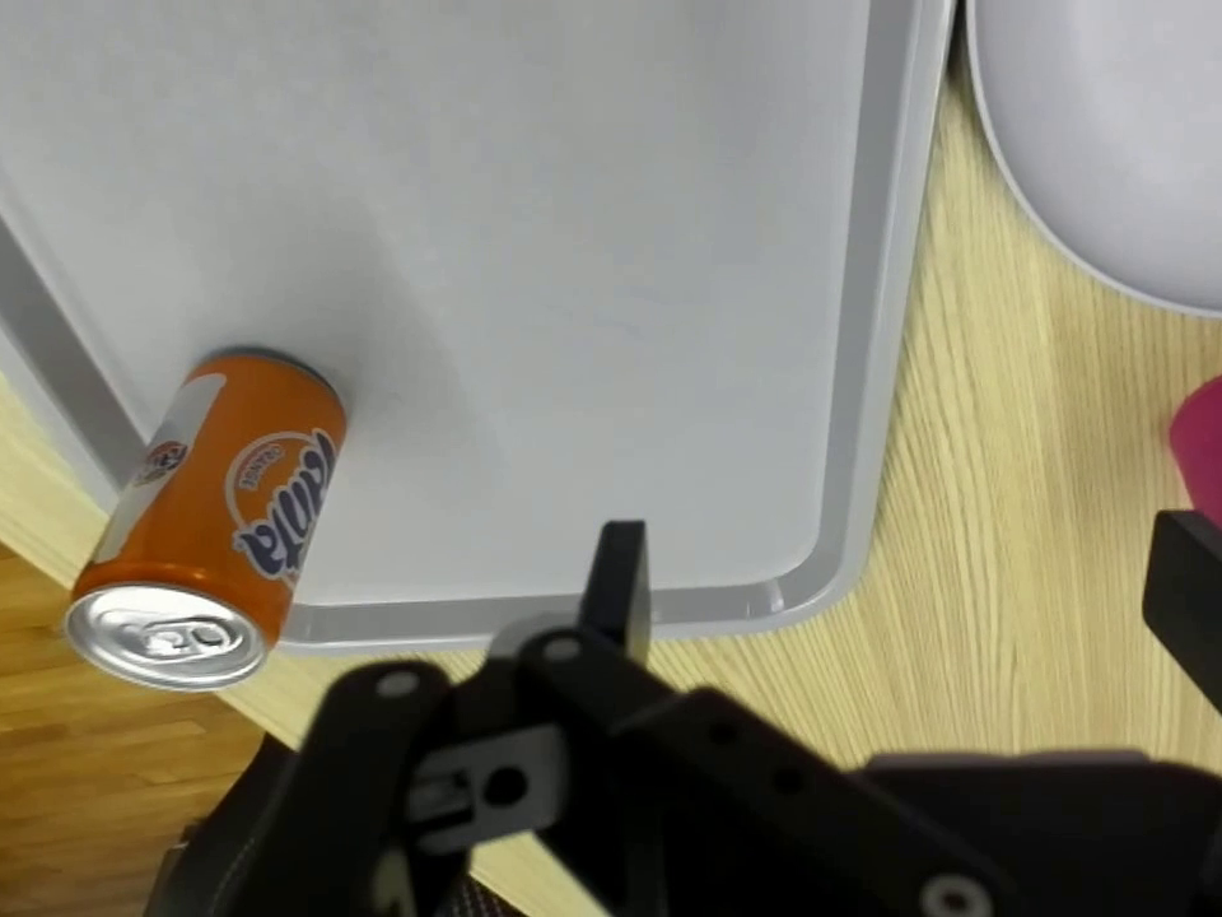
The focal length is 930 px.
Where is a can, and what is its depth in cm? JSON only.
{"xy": [186, 583], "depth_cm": 26.1}
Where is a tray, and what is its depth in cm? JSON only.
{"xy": [554, 212], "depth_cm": 29.7}
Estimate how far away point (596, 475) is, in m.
0.385
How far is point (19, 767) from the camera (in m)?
1.935
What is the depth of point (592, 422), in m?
0.363
